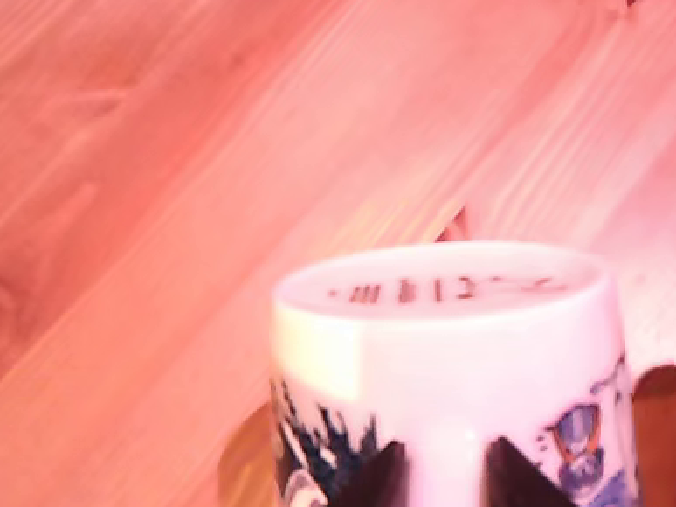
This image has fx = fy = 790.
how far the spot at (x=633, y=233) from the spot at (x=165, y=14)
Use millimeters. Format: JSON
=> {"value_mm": 210}
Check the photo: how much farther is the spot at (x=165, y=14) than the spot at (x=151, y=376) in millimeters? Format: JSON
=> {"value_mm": 49}
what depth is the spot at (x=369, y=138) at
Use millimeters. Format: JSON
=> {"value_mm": 314}
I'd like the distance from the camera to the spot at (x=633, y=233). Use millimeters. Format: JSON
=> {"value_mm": 285}
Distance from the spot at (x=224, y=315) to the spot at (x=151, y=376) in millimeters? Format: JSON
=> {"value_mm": 34}
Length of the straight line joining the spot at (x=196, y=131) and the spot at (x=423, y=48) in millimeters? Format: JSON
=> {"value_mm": 97}
